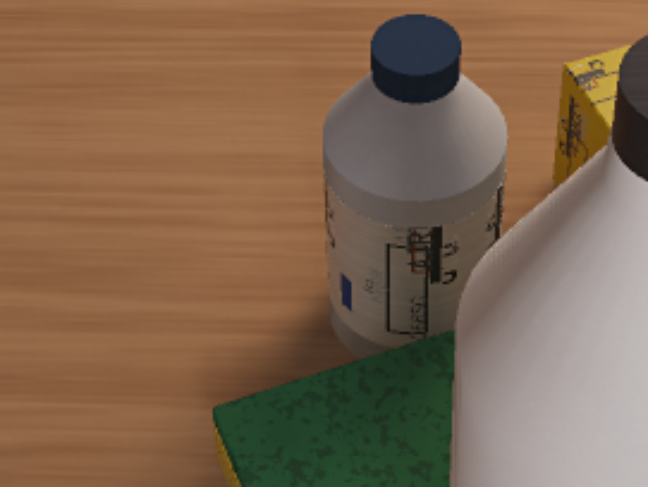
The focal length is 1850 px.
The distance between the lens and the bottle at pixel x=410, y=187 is sixty-two centimetres.
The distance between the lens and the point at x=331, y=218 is sixty-six centimetres.
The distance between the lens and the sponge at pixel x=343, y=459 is sixty-four centimetres.
